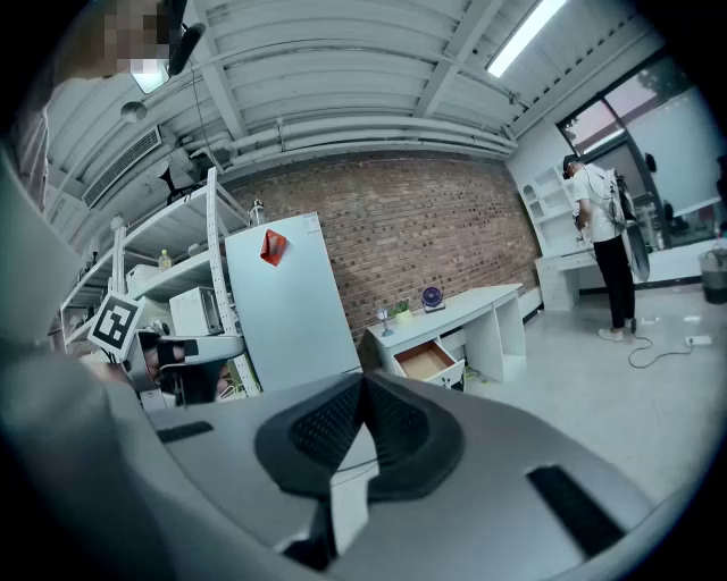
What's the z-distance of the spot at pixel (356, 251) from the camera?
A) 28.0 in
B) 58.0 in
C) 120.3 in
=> B)
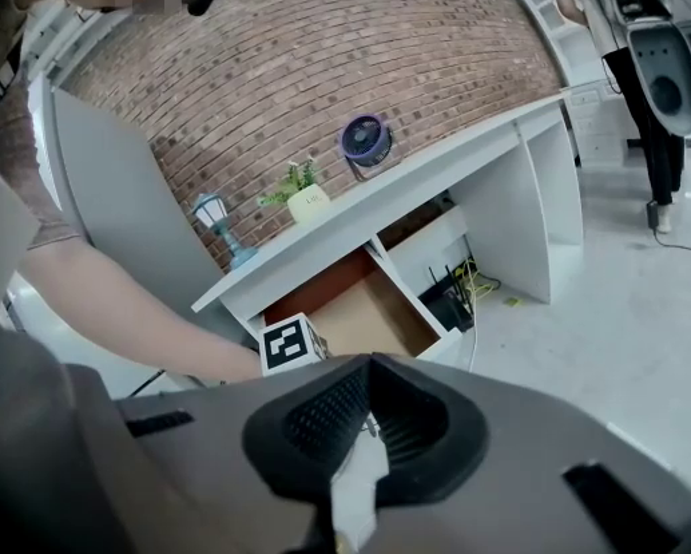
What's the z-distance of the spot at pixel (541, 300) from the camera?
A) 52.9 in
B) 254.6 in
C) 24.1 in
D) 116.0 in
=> C)
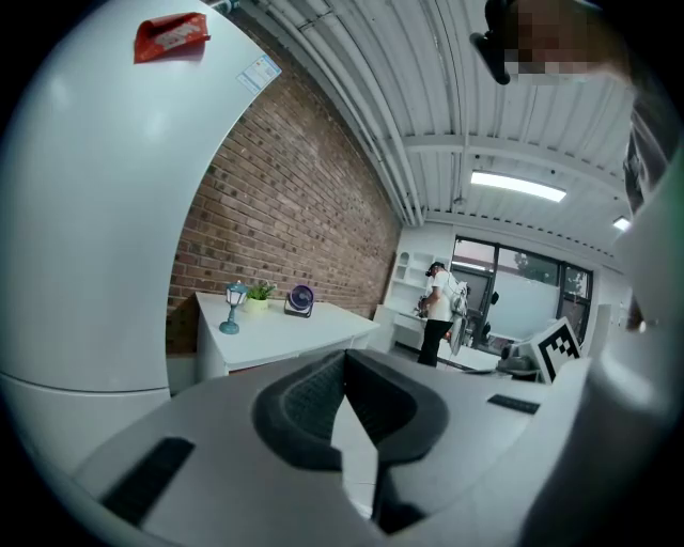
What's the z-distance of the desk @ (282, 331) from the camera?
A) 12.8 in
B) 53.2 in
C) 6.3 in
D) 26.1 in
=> D)
